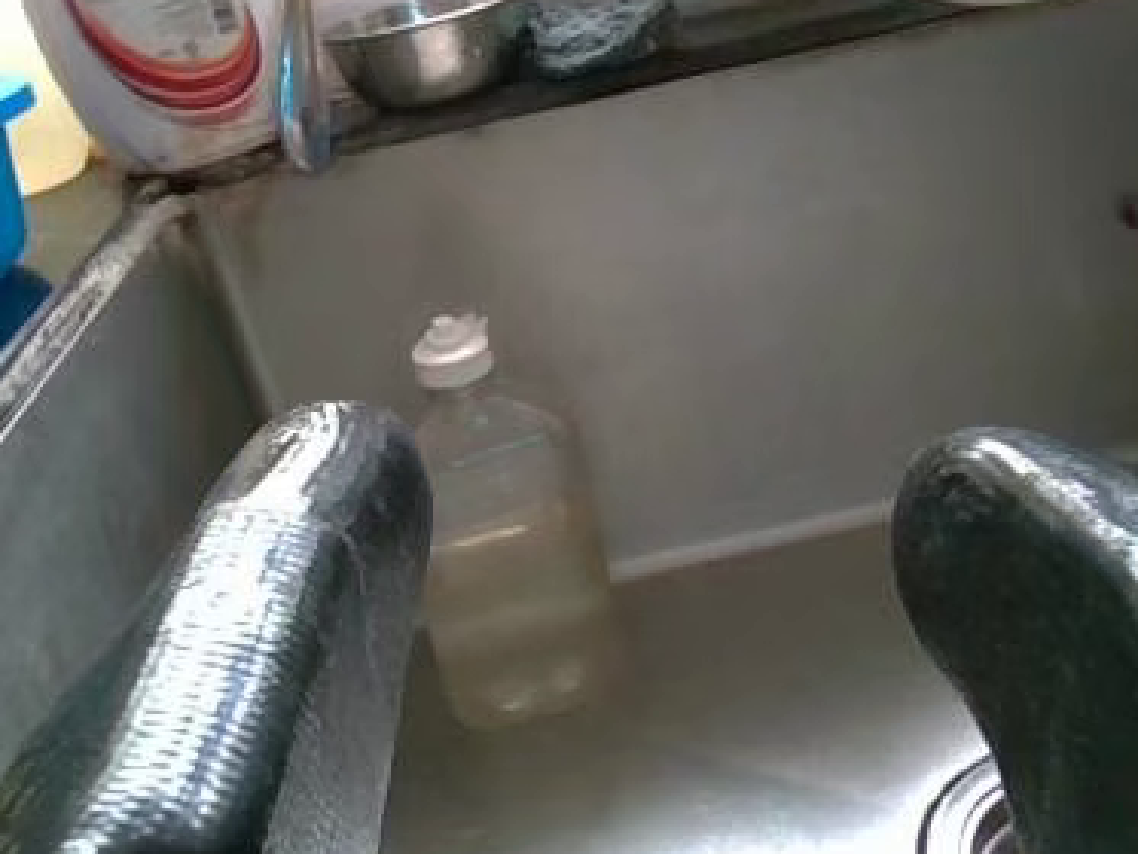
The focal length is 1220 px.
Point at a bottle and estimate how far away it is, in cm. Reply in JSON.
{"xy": [520, 614], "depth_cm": 50.3}
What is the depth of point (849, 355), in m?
0.552
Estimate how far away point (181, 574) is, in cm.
6.9
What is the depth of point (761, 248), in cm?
52.6
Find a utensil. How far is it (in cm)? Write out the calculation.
Pixel: (419, 50)
Opposite edges: (346, 77), (529, 16)
Span in the image = √((529 − 346)² + (77 − 16)²) = 193 px
True span ≈ 7.7 cm
Depth = focal length × true span / span in the image = 1220 × 7.7 / 193 = 48.7 cm
